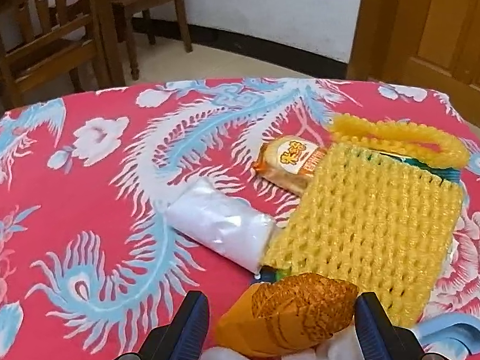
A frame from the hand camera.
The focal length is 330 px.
### If the only one of the snack wrapper at (292,164) and the orange wrapper at (292,315) left unmoved is the one nearest the lens, is the snack wrapper at (292,164) left unmoved?
(A) no
(B) yes
A

### If the two objects were slid sideways until they lined up along the camera's line of sight, which would block the other from view, the snack wrapper at (292,164) or the orange wrapper at (292,315)?
(A) the snack wrapper
(B) the orange wrapper
B

